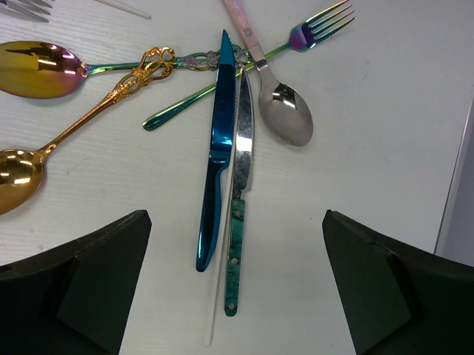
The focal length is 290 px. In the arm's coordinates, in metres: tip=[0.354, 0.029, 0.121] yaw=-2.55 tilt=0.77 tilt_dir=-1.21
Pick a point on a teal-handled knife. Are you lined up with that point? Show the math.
Teal-handled knife: pixel (244, 134)
Spot straight below the gripper: (208, 185)
Error right in the image ≈ 0.033 m
Error up in the image ≈ 0.046 m
Image right, in the arm's axes = (cos(yaw), sin(yaw)) = (cos(-2.55), sin(-2.55)) = (-0.830, -0.558)
Image up, in the arm's axes = (-sin(yaw), cos(yaw)) = (0.558, -0.830)
Move = error right × image right + error up × image up = 0.033 × (-0.830, -0.558) + 0.046 × (0.558, -0.830) = (-0.002, -0.057) m
Goal = tip + move = (0.354, 0.029) + (-0.002, -0.057) = (0.352, -0.028) m
Distance to move = √((-0.002)² + (-0.057)²) = 0.057 m
Lined up (within 0.02 m)? 0.057 ≥ 0.02, so no
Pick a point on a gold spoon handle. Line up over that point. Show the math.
Gold spoon handle: pixel (130, 84)
Spot straight below the gripper: (208, 185)
Error right in the image ≈ -0.064 m
Error up in the image ≈ 0.088 m
Image right, in the arm's axes = (cos(yaw), sin(yaw)) = (cos(-2.55), sin(-2.55)) = (-0.830, -0.558)
Image up, in the arm's axes = (-sin(yaw), cos(yaw)) = (0.558, -0.830)
Move = error right × image right + error up × image up = -0.064 × (-0.830, -0.558) + 0.088 × (0.558, -0.830) = (0.102, -0.037) m
Goal = tip + move = (0.354, 0.029) + (0.102, -0.037) = (0.456, -0.008) m
Distance to move = √(0.102² + (-0.037)²) = 0.109 m
Lined up before moving (within 0.02 m)? 0.109 ≥ 0.02, so no
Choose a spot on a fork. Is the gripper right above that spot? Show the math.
Fork: pixel (315, 29)
Spot straight below the gripper: (208, 185)
Error right in the image ≈ 0.100 m
Error up in the image ≈ 0.142 m
Image right, in the arm's axes = (cos(yaw), sin(yaw)) = (cos(-2.55), sin(-2.55)) = (-0.830, -0.558)
Image up, in the arm's axes = (-sin(yaw), cos(yaw)) = (0.558, -0.830)
Move = error right × image right + error up × image up = 0.100 × (-0.830, -0.558) + 0.142 × (0.558, -0.830) = (-0.004, -0.174) m
Goal = tip + move = (0.354, 0.029) + (-0.004, -0.174) = (0.350, -0.145) m
Distance to move = √((-0.004)² + (-0.174)²) = 0.174 m
Lined up (within 0.02 m)? 0.174 ≥ 0.02, so no
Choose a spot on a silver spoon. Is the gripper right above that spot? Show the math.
Silver spoon: pixel (285, 112)
Spot straight below the gripper: (208, 185)
Error right in the image ≈ 0.066 m
Error up in the image ≈ 0.064 m
Image right, in the arm's axes = (cos(yaw), sin(yaw)) = (cos(-2.55), sin(-2.55)) = (-0.830, -0.558)
Image up, in the arm's axes = (-sin(yaw), cos(yaw)) = (0.558, -0.830)
Move = error right × image right + error up × image up = 0.066 × (-0.830, -0.558) + 0.064 × (0.558, -0.830) = (-0.019, -0.090) m
Goal = tip + move = (0.354, 0.029) + (-0.019, -0.090) = (0.335, -0.061) m
Distance to move = √((-0.019)² + (-0.090)²) = 0.092 m
Lined up (within 0.02 m)? 0.092 ≥ 0.02, so no
